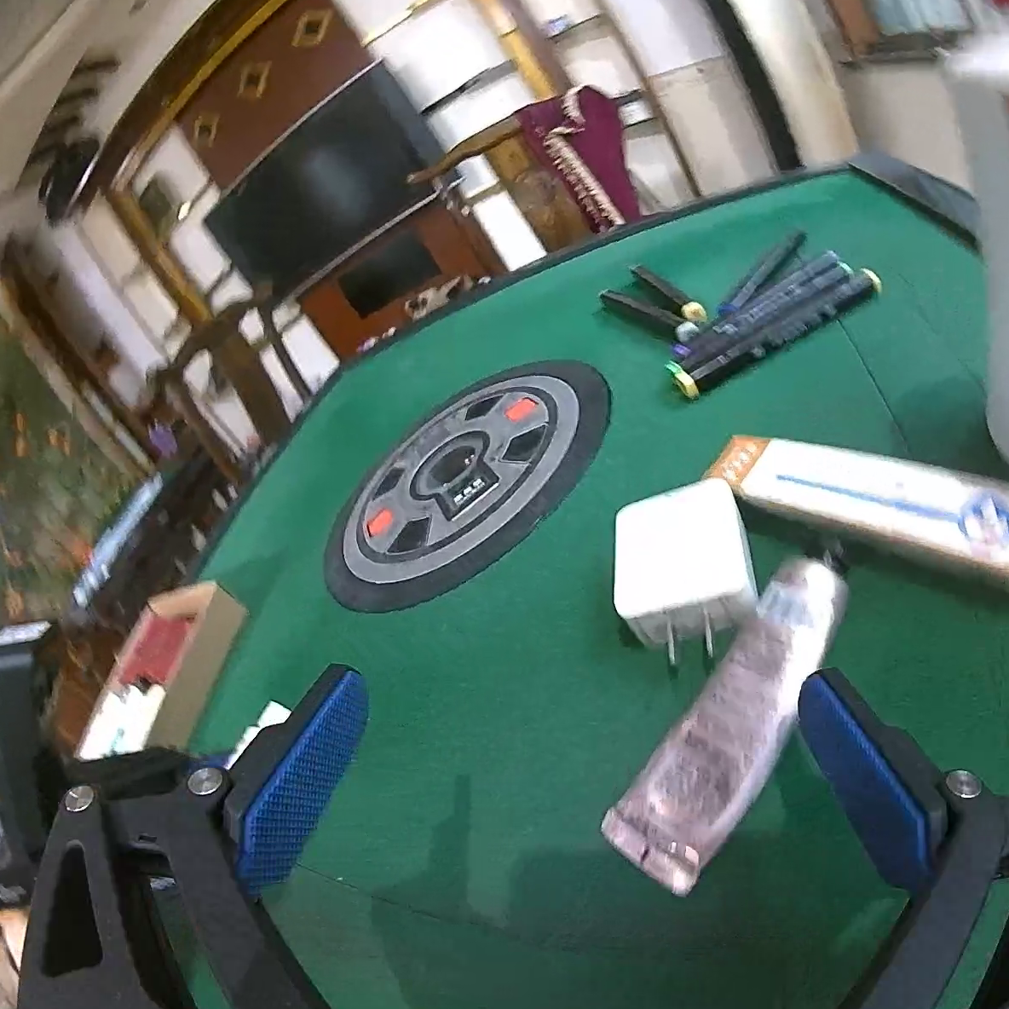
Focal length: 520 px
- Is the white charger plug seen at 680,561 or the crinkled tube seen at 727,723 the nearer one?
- The closer one is the crinkled tube.
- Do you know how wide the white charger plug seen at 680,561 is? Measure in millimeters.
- It measures about 47 millimeters.
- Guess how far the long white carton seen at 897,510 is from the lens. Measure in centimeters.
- Around 14.6 centimeters.
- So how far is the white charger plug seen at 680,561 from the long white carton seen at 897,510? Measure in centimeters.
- About 7.5 centimeters, straight-line.
